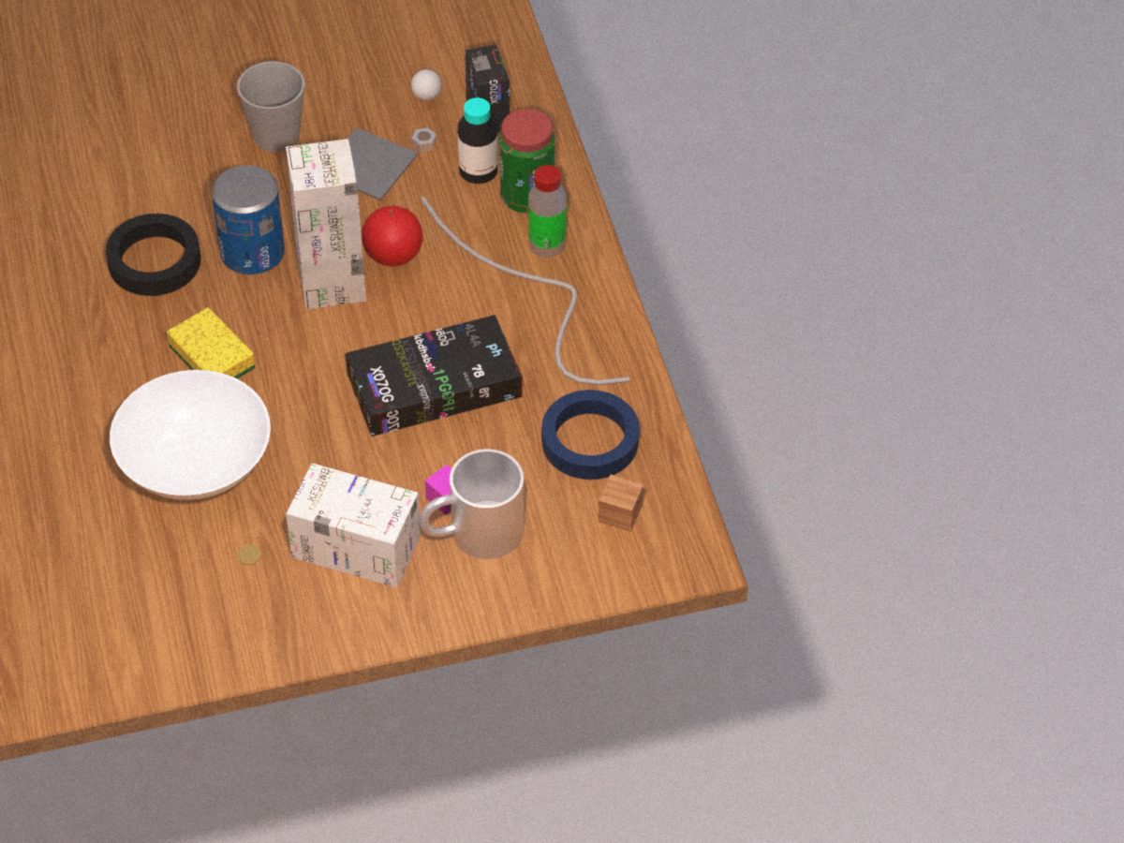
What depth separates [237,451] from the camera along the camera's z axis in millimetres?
2803

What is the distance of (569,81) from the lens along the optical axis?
14.197 ft

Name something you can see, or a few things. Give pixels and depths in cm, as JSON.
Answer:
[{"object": "box", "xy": [434, 375], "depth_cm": 283.1}]

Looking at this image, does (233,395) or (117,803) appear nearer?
(233,395)

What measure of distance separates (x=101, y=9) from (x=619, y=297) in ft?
2.602

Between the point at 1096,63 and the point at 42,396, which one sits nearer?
the point at 42,396

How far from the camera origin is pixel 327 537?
2.671 meters

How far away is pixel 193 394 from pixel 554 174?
47.0 cm

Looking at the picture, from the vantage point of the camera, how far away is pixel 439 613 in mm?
2681

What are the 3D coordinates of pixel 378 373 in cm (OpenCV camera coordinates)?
(-19.9, -5.2, 283.2)

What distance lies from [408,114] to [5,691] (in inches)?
35.54

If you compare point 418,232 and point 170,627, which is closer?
point 170,627

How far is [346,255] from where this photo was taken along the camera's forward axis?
2880mm

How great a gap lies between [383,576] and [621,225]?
153.4 centimetres

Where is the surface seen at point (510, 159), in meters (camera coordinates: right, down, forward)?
(-0.058, -0.297, 2.965)

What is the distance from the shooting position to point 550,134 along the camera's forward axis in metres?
2.953

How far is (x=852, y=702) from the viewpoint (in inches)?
140.63

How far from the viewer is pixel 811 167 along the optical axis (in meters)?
4.209
